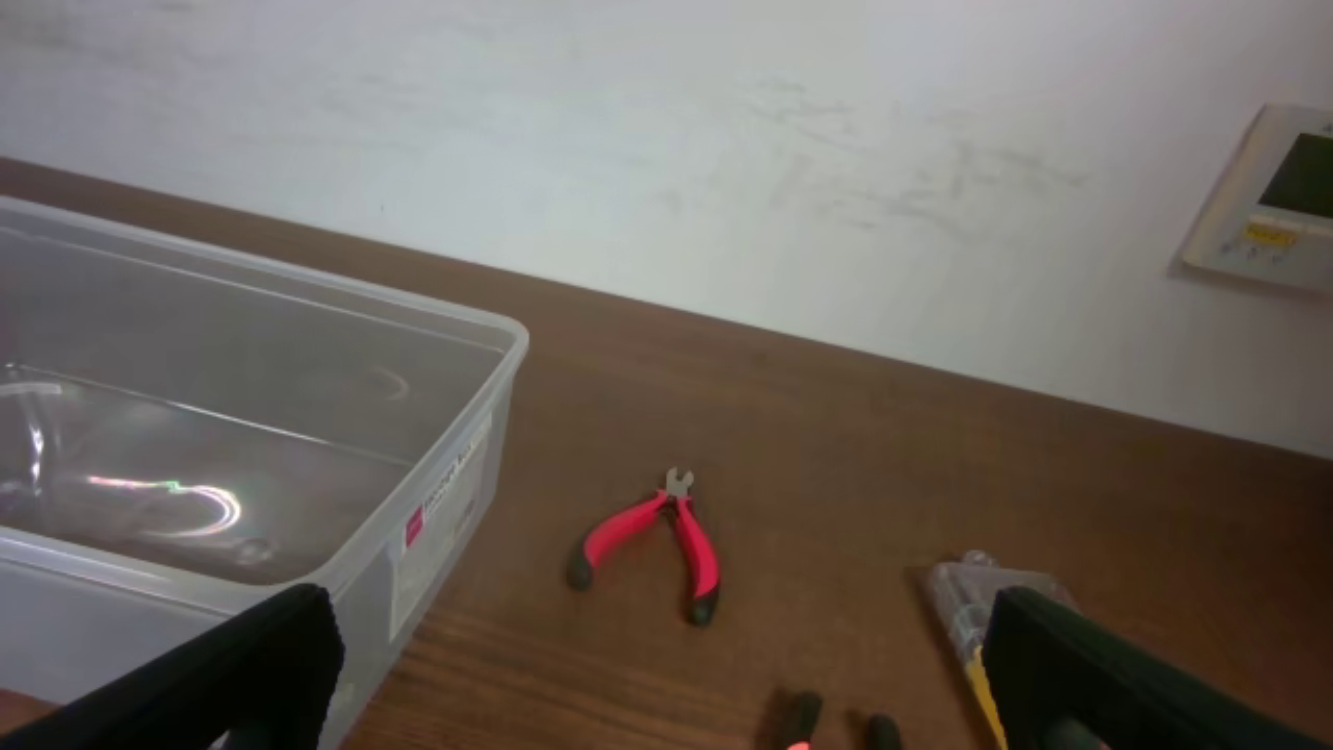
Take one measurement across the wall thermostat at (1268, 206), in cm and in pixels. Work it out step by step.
Physical size ~ 12.9 cm
Endpoints: (1256, 277), (1285, 107)
Size in pixels = sqrt((1285 - 1256)**2 + (277 - 107)**2) = 172 px
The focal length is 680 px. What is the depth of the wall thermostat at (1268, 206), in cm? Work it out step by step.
Distance from the camera = focal length * physical size / size in pixels = 680 * 12.9 / 172 = 51.0 cm
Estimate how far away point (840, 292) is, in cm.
60.7
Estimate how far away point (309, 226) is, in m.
0.65
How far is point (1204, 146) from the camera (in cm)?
50.9
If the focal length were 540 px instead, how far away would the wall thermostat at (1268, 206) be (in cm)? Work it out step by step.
Distance from the camera = focal length * physical size / size in pixels = 540 * 12.9 / 172 = 40.5 cm
